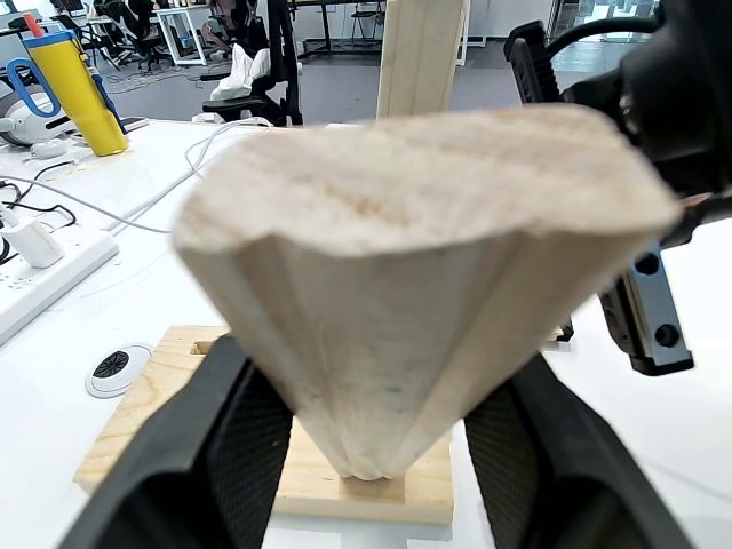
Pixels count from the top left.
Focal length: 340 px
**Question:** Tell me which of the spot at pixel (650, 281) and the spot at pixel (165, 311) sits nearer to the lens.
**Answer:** The spot at pixel (650, 281).

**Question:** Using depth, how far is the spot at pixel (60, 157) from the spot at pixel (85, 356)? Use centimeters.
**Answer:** 65.7 cm.

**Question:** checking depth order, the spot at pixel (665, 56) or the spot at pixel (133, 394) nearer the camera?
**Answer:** The spot at pixel (665, 56).

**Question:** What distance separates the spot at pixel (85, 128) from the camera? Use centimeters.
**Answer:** 67.3 cm.

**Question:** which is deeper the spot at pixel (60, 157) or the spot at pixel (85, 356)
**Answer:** The spot at pixel (60, 157).

